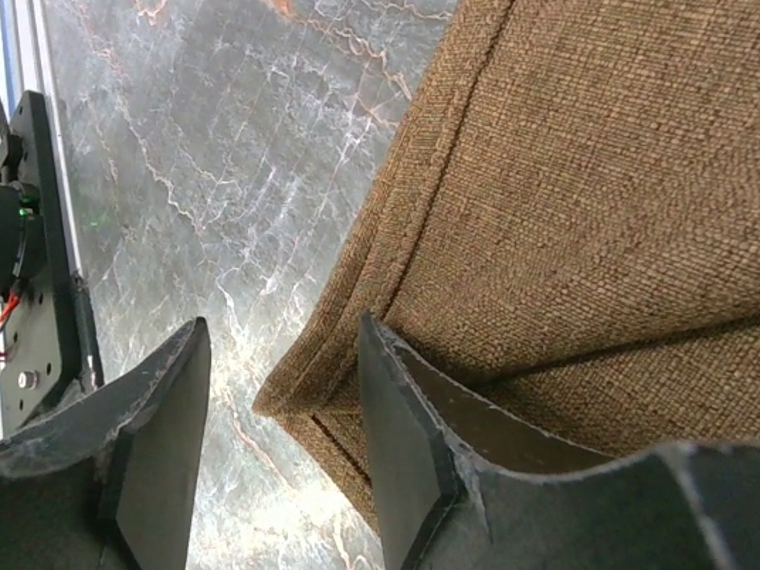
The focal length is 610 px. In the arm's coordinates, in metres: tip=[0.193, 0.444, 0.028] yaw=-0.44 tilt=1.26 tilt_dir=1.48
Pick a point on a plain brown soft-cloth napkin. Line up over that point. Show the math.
Plain brown soft-cloth napkin: at (621, 246)
Spot straight below the gripper: (308, 334)
Error right in the image ≈ 0.075 m
Error up in the image ≈ 0.010 m
Image right, in the arm's axes = (cos(yaw), sin(yaw)) = (cos(-0.44), sin(-0.44)) = (0.905, -0.426)
Image up, in the arm's axes = (-sin(yaw), cos(yaw)) = (0.426, 0.905)
Move = error right × image right + error up × image up = 0.075 × (0.905, -0.426) + 0.010 × (0.426, 0.905) = (0.072, -0.023) m
Goal = tip + move = (0.193, 0.444) + (0.072, -0.023) = (0.265, 0.421) m
Length of the move = √(0.072² + (-0.023)²) = 0.076 m
Lined up before moving (within 0.02 m)? 0.076 ≥ 0.02, so no
